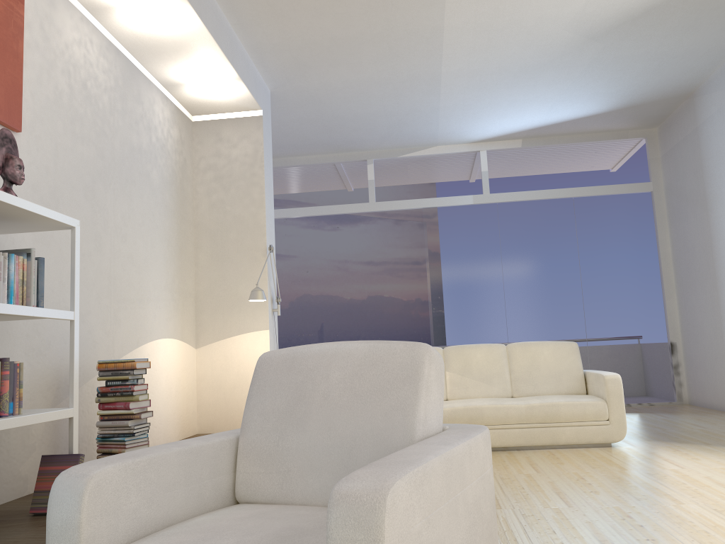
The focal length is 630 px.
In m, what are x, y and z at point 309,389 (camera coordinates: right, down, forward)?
(-0.17, 0.37, 1.95)

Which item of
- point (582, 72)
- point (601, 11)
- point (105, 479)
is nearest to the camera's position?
point (105, 479)

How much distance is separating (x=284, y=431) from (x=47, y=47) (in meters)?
3.11

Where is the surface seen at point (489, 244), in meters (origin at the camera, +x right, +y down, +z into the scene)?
(1.69, -0.37, 8.36)

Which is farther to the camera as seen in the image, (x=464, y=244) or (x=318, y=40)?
(x=464, y=244)

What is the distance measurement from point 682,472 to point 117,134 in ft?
14.6

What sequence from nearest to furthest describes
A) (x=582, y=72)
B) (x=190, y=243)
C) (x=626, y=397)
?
(x=190, y=243) → (x=582, y=72) → (x=626, y=397)

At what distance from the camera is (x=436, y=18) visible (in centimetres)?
527

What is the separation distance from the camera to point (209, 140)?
20.2 ft

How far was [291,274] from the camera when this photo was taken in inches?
524

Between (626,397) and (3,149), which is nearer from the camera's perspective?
(3,149)

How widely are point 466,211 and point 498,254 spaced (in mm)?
720

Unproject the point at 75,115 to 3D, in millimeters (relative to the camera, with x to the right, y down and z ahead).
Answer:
(-1854, -1008, 4054)

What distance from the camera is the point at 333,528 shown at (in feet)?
3.93

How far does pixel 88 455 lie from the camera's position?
397 centimetres

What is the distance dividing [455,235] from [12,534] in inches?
261

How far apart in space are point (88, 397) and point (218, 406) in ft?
6.33

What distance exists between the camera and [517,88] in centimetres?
678

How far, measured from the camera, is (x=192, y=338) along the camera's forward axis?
5.84 m

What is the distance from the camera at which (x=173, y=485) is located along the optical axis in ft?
5.75

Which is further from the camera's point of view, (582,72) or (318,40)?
(582,72)

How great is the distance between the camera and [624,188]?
8245mm

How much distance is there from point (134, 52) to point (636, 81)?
5105mm
